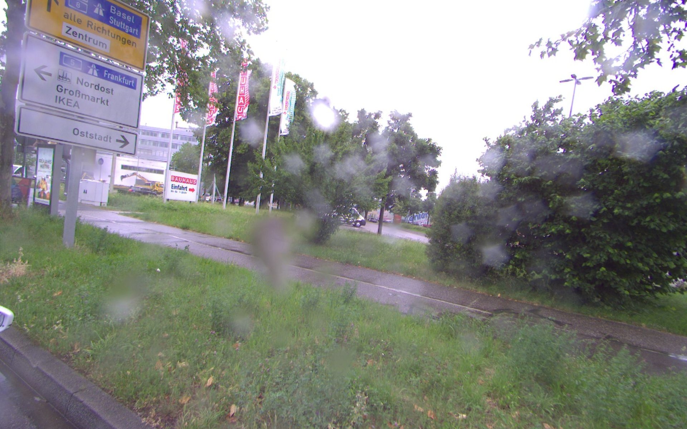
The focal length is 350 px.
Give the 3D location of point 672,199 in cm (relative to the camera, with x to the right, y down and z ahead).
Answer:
(588, -43, 635)

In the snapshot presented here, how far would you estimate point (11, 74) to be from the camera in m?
6.03

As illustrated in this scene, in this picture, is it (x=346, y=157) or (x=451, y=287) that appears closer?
(x=451, y=287)

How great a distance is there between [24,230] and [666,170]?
1425 cm

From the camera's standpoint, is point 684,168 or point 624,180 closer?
point 684,168

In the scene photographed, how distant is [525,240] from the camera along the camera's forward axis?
8904 millimetres

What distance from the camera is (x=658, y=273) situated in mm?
7665

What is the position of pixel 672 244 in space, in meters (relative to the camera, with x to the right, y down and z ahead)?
(6.57, 0.39, 7.08)

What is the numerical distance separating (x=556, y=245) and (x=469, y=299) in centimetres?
244

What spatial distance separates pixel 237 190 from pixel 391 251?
4300 centimetres

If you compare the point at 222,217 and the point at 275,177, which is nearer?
the point at 275,177

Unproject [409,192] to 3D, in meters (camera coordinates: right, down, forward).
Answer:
(3.44, -1.65, 18.85)

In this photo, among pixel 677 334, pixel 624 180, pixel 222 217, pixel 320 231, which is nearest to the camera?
pixel 677 334

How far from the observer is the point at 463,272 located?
1139 cm

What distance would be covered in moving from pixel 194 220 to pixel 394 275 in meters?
10.7

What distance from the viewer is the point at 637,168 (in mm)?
6813

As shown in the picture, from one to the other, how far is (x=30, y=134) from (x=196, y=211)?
15479 millimetres

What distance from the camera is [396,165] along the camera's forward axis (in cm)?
1854

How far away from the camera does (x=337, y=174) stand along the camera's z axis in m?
12.8

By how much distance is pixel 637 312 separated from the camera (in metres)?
7.66

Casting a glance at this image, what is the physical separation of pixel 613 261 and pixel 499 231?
2.44 m

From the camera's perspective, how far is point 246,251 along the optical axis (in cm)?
1075

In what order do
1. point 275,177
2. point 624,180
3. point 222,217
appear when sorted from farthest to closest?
point 222,217 → point 275,177 → point 624,180
